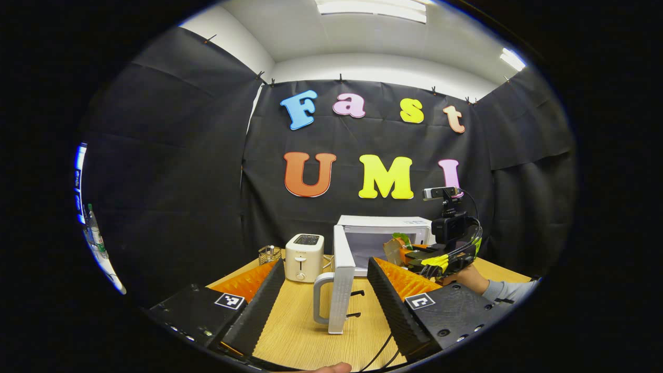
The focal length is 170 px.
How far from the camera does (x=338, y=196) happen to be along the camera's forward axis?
993mm

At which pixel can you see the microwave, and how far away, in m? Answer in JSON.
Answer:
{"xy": [382, 224], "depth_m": 0.568}

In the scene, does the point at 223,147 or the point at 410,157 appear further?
the point at 410,157

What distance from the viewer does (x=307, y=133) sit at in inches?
41.47

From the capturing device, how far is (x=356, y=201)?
3.243 ft

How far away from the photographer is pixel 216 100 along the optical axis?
2.345ft

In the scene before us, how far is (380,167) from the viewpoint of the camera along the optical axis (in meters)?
1.011

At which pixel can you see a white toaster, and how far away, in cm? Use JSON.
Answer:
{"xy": [305, 256], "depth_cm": 50.5}

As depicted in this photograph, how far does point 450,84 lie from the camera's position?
104.8 centimetres

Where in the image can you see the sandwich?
(398,248)

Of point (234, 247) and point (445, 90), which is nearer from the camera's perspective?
point (234, 247)

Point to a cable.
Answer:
(379, 351)

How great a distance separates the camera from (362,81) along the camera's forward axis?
1088mm

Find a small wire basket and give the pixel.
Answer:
(269, 254)

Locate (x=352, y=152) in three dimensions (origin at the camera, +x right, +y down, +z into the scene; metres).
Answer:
(0.131, -0.246, 1.033)

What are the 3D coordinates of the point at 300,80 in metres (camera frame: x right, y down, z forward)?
(-0.252, -0.997, 1.118)

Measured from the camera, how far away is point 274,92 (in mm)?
1105

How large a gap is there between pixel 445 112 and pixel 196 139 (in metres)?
1.715

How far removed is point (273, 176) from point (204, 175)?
42.7cm

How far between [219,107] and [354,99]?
3.041ft

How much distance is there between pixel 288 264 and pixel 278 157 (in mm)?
747

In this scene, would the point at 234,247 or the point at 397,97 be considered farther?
the point at 397,97
